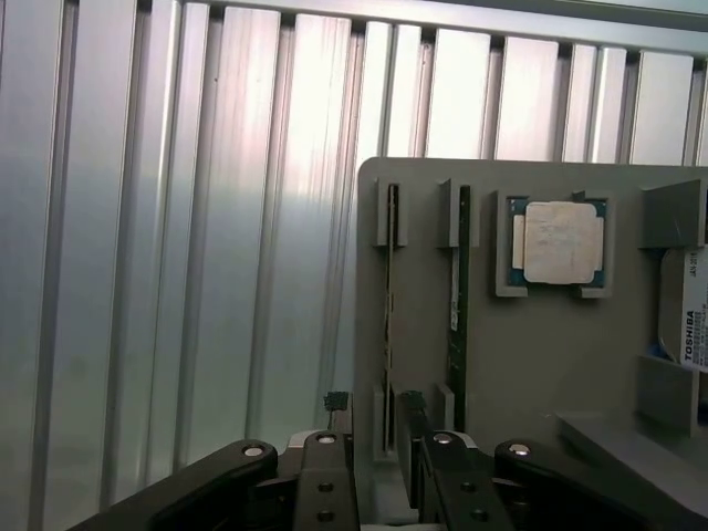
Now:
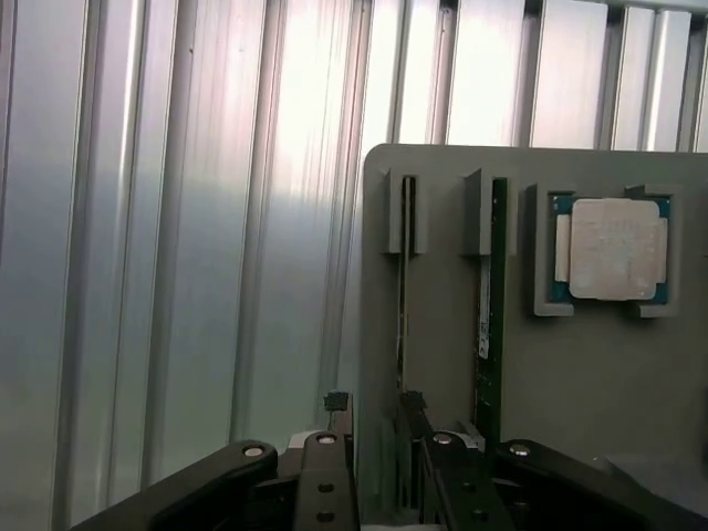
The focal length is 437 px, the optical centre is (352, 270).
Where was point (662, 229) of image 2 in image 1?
[598, 226]
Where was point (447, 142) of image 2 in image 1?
[426, 155]
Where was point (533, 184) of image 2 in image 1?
[495, 190]
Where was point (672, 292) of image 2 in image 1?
[607, 278]
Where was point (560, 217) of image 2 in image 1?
[516, 217]
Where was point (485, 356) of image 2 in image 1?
[455, 329]
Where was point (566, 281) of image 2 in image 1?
[522, 268]
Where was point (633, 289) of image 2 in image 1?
[575, 275]
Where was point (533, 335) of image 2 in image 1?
[496, 313]
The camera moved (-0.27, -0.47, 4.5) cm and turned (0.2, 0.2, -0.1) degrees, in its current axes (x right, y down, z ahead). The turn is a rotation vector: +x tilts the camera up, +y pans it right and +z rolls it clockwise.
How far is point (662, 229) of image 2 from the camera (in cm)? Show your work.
In image 1: (598, 226)
Lens distortion: small
Corrected for the turn = (598, 226) rotated by (-0.2, -0.2, 0.1) degrees = (596, 228)
Disparity in x = 596 - 662 = -66 px
Pixels from centre = 596 - 352 = 244 px
Depth = (focal length * move right - pixels from centre * move ahead) / disparity = (437 * (-0.27) - 244 * 4.5) / (-66) = (-117.99 - 1098) / (-66) = -1215.99 / (-66) = 18.4 cm
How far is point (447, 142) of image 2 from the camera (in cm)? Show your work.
In image 1: (426, 155)
Lens distortion: small
Corrected for the turn = (426, 155) rotated by (-0.2, -0.2, 0.1) degrees = (425, 157)
Disparity in x = 425 - 447 = -22 px
Pixels from centre = 425 - 352 = 73 px
Depth = (focal length * move right - pixels from centre * move ahead) / disparity = (437 * (-0.27) - 73 * 4.5) / (-22) = (-117.99 - 328.5) / (-22) = -446.49 / (-22) = 20.3 cm
